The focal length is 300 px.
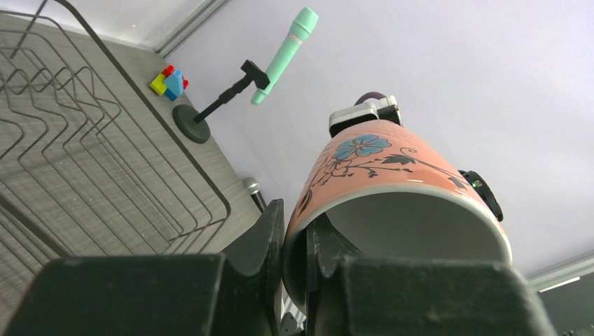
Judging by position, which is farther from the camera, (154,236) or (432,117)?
(432,117)

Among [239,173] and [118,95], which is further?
[239,173]

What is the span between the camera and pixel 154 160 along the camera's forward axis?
1.921ft

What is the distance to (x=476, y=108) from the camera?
698mm

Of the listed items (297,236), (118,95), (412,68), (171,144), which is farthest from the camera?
(412,68)

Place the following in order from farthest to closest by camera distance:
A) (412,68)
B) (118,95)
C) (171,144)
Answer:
(412,68) → (171,144) → (118,95)

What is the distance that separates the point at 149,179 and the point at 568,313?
965 millimetres

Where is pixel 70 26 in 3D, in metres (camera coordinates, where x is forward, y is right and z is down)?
(0.582, -0.441, -0.276)

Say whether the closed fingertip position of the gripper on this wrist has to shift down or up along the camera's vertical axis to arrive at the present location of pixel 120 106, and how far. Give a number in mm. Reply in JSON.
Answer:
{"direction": "up", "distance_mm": 139}

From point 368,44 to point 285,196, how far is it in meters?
0.450

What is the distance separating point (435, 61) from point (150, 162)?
25.91 inches

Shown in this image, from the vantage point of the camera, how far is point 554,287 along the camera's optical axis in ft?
2.301

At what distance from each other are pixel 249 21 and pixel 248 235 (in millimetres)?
806

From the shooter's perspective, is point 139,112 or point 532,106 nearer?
point 139,112

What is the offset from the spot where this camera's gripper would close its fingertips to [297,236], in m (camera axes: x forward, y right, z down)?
(-0.041, 0.003, 0.006)

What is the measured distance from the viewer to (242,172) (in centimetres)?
87.0

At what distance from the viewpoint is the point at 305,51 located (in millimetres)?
762

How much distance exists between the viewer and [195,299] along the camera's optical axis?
0.103ft

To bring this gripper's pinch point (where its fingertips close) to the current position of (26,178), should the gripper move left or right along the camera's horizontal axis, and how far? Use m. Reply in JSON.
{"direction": "left", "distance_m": 0.336}

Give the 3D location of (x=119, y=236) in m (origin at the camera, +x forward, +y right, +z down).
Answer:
(0.439, -0.260, 0.099)

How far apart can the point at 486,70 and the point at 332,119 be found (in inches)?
23.88

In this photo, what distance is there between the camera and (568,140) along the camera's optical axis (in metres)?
0.670

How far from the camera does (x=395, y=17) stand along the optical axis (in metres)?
0.700

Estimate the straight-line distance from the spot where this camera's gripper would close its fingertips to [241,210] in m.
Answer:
0.628

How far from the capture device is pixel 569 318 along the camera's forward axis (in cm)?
69.9

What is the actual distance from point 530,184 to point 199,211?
0.758 m

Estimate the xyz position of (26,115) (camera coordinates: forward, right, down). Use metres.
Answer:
(0.418, -0.377, -0.075)
